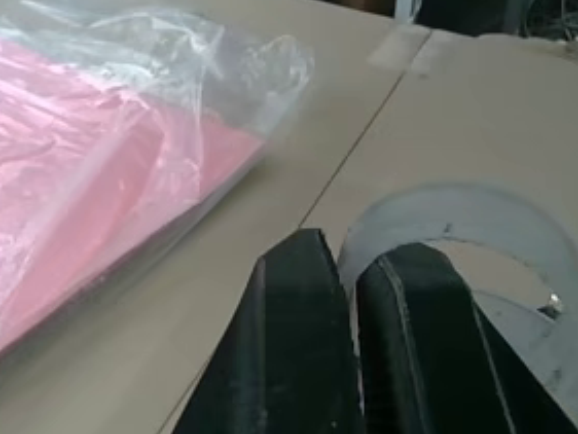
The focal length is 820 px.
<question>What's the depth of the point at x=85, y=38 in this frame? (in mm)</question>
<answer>539 mm</answer>
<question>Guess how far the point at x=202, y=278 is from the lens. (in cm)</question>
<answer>40.5 cm</answer>
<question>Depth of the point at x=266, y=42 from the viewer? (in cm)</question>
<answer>53.5 cm</answer>
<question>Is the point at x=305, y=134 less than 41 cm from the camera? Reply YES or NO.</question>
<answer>NO</answer>
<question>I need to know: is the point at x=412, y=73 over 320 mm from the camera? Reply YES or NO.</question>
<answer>YES</answer>
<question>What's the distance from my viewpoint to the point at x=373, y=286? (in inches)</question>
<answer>3.4 in</answer>
